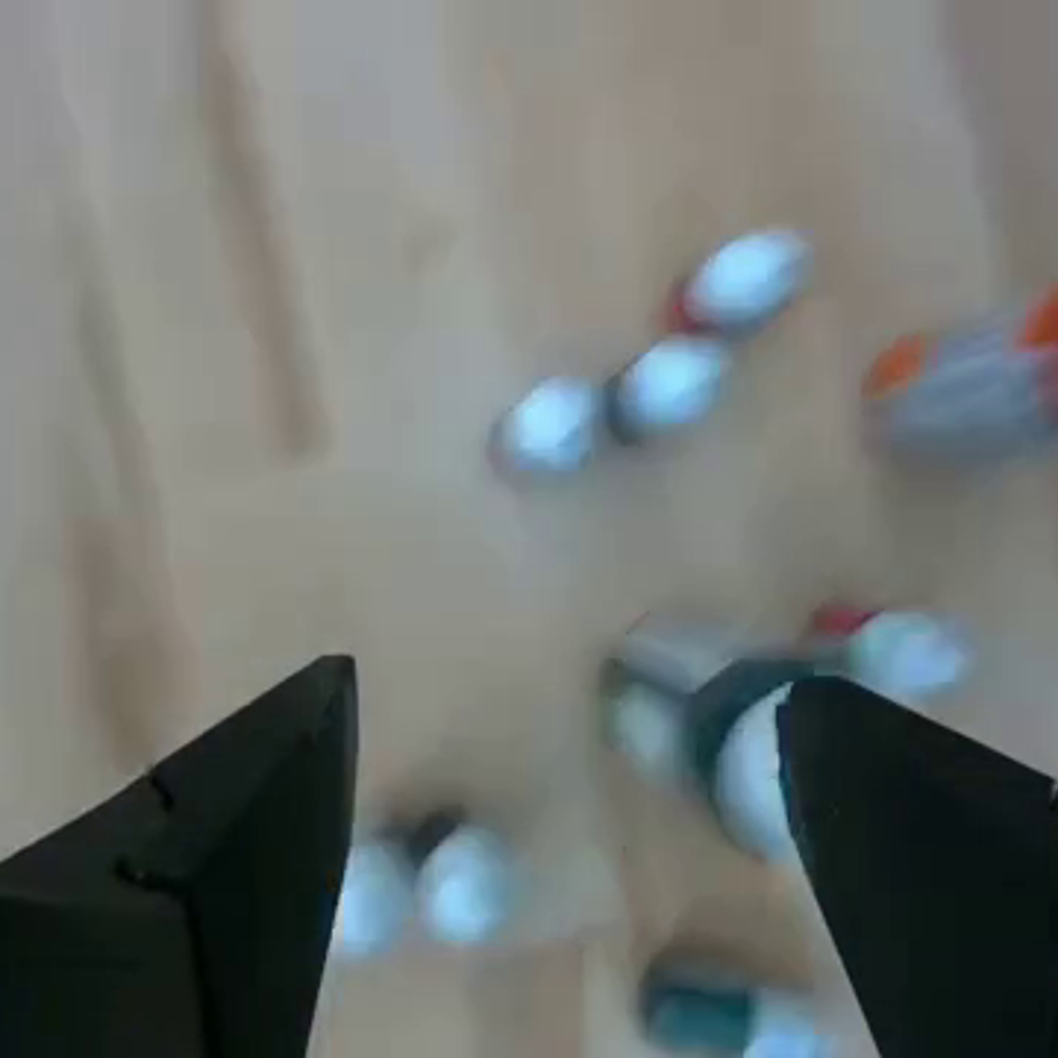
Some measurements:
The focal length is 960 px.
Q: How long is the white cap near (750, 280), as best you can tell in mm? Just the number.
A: 28
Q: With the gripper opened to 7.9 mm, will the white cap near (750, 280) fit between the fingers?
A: no
